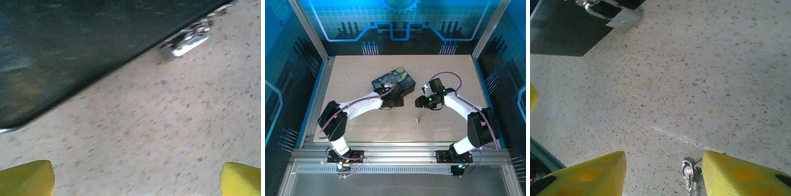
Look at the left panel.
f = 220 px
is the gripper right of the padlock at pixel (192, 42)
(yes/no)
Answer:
no
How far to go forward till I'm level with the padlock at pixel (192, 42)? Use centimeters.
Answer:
8.8cm
